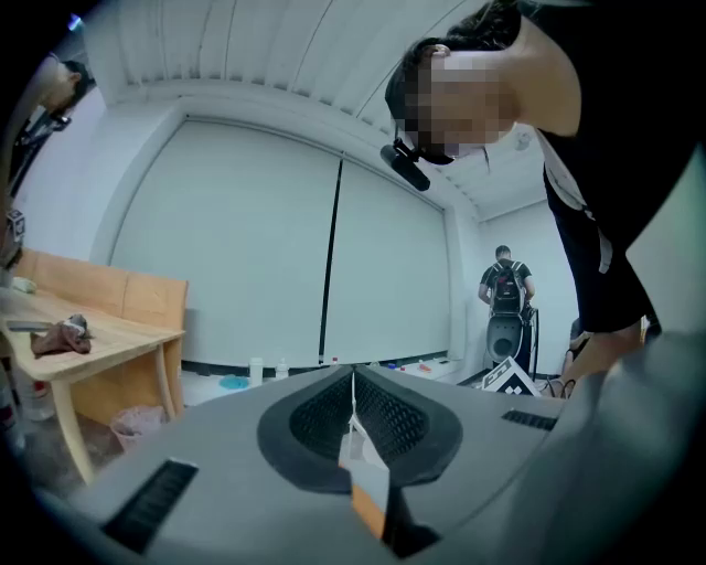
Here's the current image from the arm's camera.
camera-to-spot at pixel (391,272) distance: 1.60 m
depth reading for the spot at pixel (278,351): 1.06 m
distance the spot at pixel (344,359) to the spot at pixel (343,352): 0.06 m
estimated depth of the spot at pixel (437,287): 1.94 m
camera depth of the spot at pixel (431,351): 1.78 m
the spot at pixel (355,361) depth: 1.32 m
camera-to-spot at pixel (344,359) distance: 1.28 m
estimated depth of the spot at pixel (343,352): 1.28 m
